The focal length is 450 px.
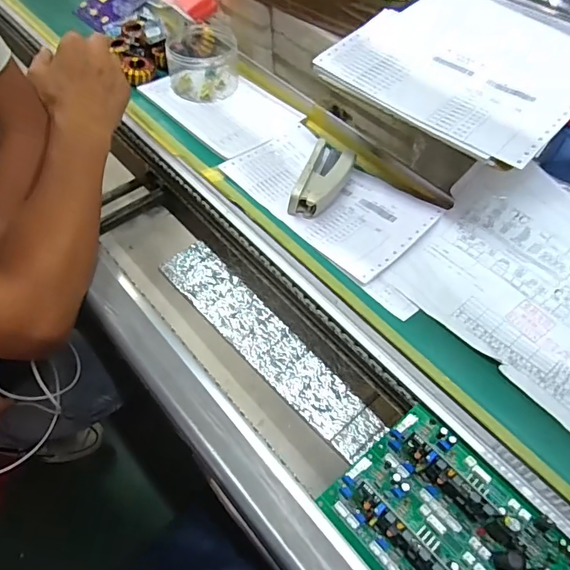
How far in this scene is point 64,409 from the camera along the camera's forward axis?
2.107ft

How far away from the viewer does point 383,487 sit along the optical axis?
14.23 inches

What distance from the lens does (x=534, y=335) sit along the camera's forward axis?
1.465 ft

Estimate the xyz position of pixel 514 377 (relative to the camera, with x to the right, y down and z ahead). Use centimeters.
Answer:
(21.4, 8.9, 42.0)

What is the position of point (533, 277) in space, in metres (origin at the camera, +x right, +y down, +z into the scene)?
(0.251, -0.004, 0.465)

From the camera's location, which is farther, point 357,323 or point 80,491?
point 80,491

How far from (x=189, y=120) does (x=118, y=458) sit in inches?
32.26

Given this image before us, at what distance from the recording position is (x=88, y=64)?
0.514 metres

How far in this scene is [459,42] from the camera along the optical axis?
0.525 meters

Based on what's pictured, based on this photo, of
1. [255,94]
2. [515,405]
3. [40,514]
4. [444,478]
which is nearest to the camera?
[444,478]

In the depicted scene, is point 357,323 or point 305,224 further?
point 305,224

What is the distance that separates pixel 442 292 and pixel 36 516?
1.041m

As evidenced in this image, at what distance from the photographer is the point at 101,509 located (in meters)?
1.015

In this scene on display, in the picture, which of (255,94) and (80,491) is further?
(80,491)

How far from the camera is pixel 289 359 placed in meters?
0.539

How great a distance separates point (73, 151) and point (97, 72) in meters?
0.108

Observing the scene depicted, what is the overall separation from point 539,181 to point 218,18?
0.646 m

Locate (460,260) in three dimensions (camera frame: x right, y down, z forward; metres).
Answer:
(0.187, -0.023, 0.493)

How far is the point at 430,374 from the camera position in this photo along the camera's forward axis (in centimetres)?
41.5

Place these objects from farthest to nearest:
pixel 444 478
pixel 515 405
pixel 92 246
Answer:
1. pixel 92 246
2. pixel 515 405
3. pixel 444 478

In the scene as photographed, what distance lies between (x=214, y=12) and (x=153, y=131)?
34.9 cm

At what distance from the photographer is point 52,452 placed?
0.936 m

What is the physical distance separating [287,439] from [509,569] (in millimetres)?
245
